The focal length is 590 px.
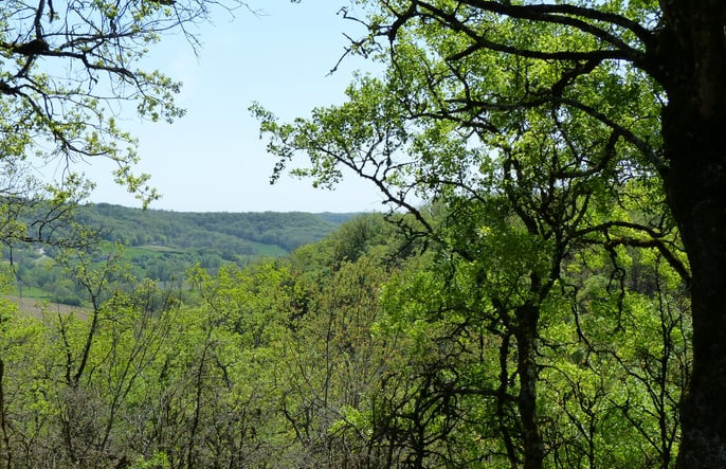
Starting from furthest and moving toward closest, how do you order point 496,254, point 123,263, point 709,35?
point 123,263, point 496,254, point 709,35

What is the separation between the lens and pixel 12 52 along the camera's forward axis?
640 cm

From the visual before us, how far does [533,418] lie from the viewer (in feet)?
23.6

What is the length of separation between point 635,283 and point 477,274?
30.2m

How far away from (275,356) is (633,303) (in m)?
14.4

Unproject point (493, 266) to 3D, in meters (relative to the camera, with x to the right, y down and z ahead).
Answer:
(1.52, 0.37, 6.87)

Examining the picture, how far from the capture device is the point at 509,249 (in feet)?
21.0

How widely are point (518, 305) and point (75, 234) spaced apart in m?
7.57

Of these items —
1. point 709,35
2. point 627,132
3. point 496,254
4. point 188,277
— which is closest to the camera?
point 709,35

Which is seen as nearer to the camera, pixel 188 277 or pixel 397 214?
pixel 397 214

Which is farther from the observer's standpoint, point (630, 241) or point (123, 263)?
point (123, 263)

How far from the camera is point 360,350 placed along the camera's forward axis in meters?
17.7

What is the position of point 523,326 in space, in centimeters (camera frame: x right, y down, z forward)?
(193, 111, 713)

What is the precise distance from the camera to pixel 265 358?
68.9ft

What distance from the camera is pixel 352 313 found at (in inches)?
746

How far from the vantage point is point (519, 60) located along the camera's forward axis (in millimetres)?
7913

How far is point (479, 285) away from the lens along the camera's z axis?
722cm

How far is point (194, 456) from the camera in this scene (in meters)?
6.10

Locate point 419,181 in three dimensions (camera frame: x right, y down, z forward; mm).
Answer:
(844, -790, 8771)

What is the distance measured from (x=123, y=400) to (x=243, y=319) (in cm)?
1222

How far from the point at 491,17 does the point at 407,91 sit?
1.64m

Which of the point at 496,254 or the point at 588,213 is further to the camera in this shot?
the point at 588,213

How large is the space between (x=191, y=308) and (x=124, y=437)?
1756 centimetres
